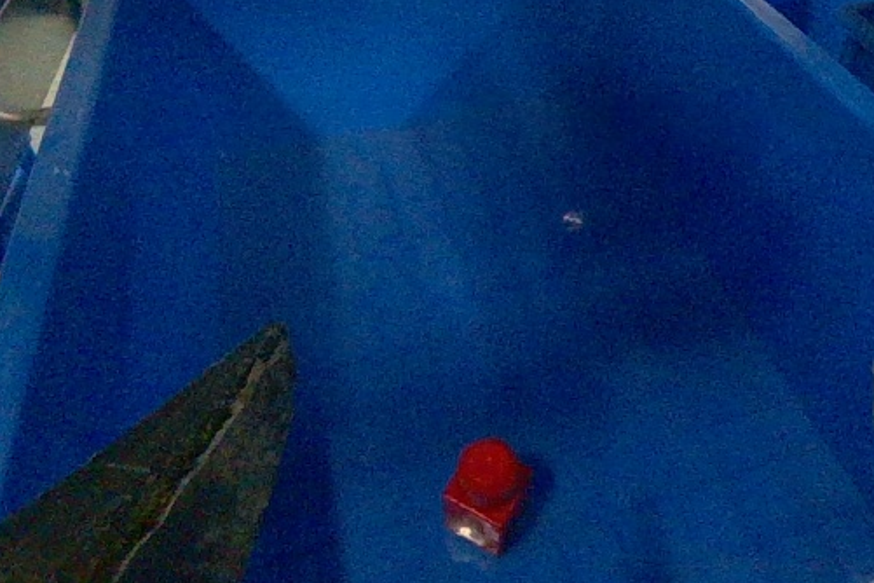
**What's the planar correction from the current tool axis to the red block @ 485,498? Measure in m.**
You'd move 0.027m left and 0.194m down.

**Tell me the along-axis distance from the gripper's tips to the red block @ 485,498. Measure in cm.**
About 11.5cm, forward only.

